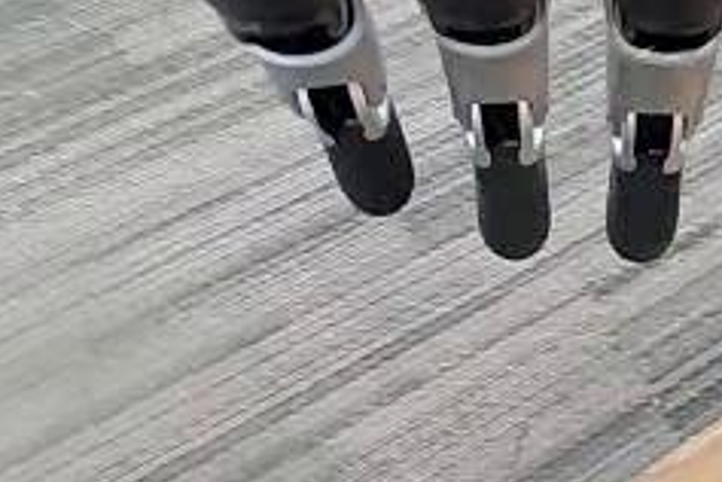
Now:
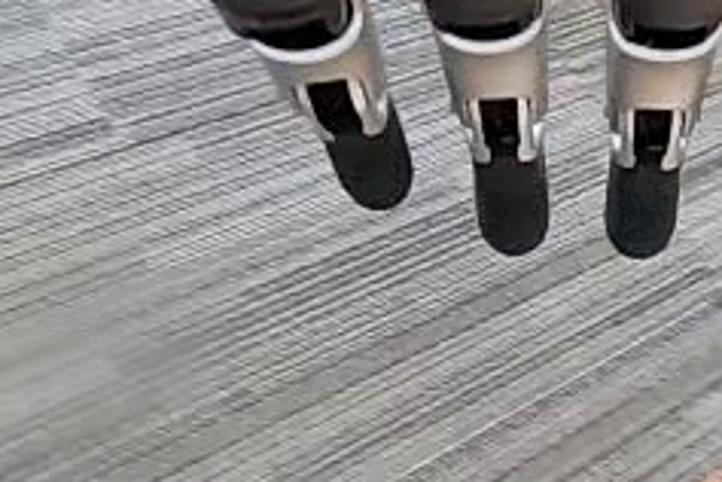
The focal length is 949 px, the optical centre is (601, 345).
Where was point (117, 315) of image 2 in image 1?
hidden
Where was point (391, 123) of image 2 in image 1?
on the gripper
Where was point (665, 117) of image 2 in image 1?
on the gripper
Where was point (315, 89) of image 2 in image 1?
on the gripper
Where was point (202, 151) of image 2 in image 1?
out of view
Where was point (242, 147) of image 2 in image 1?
out of view
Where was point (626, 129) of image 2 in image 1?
on the gripper
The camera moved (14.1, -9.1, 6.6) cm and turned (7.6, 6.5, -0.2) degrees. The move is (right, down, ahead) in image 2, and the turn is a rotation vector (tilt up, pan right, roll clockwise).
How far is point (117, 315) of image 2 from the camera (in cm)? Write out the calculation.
Match in image 1: hidden, so can't triangulate
Depth: about 60.8 cm
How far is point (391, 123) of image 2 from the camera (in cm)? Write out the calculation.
Match in image 1: it moves with the camera, so can't triangulate
Depth: about 17.0 cm
